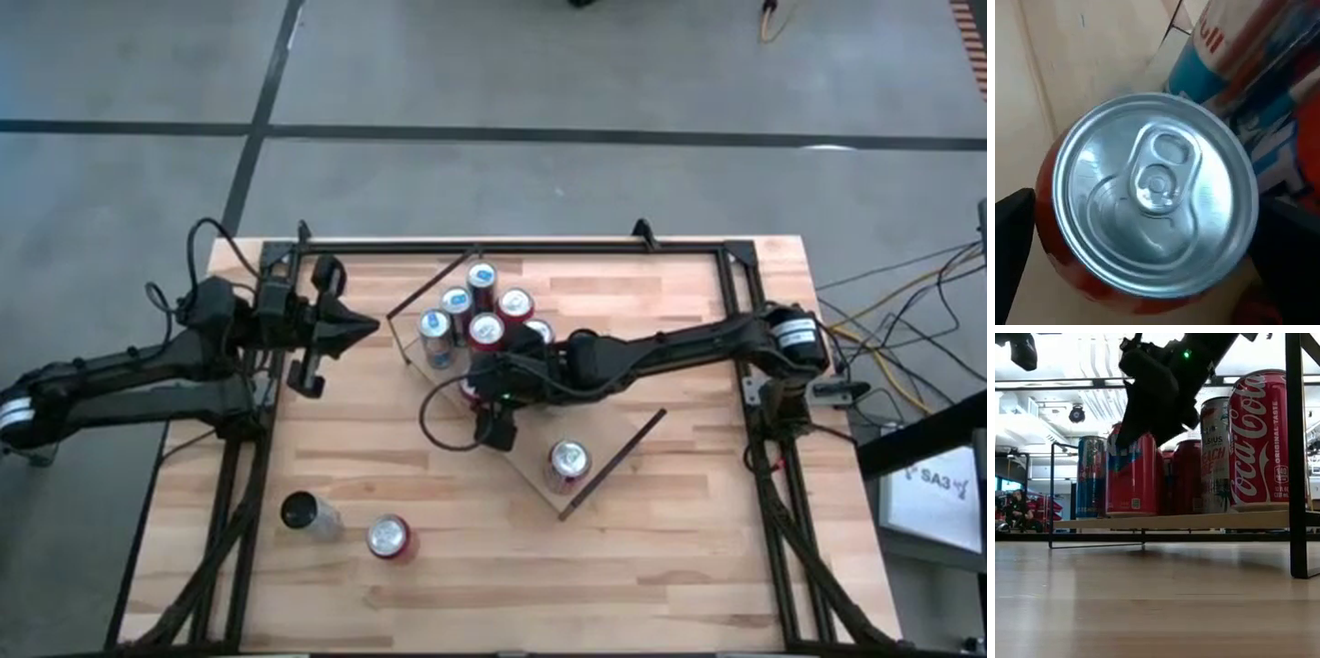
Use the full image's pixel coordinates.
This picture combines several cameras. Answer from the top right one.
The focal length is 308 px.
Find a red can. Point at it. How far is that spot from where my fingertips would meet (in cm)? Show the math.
Where the fingertips would meet: at (1143, 204), depth ≈ 10.9 cm
Red can: at (1154, 207), depth ≈ 7.9 cm
Ahead = object depth − fingertip depth = 7.9 − 10.9 = -3.0 cm
Right of the fingertips ≈ 0.0 cm
Down from the fingertips ≈ -0.4 cm
Distance = √(ahead² + right² + down²) = √((-3.0)² + 0.0² + (-0.4)²) = 3.0 cm
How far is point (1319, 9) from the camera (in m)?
0.12
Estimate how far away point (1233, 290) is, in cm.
19.3
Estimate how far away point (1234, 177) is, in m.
0.09
